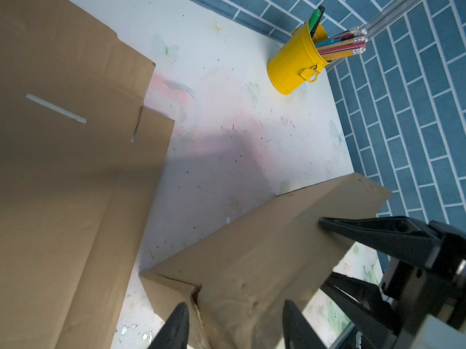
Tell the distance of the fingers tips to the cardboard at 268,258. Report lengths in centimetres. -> Around 6.7 cm, I'd say.
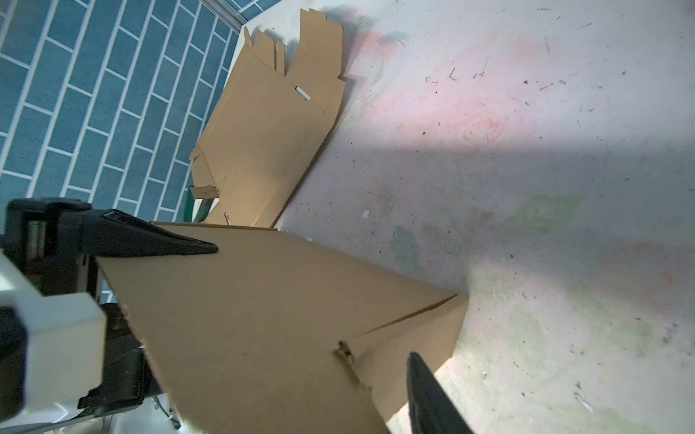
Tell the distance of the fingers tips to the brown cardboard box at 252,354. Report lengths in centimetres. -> Around 3.7 cm, I'd say.
